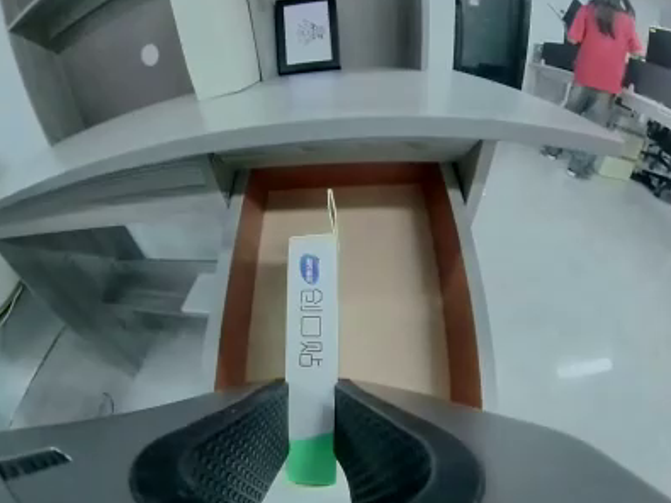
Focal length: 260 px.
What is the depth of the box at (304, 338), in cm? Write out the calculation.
Physical size ≈ 2.2 cm
Opposite edges: (286, 338), (337, 338)
Size in pixels = 337 − 286 = 51 px
Depth = focal length × physical size / size in pixels = 260 × 2.2 / 51 = 11.2 cm
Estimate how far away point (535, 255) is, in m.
0.983
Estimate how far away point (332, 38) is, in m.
0.388
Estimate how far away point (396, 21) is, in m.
0.373
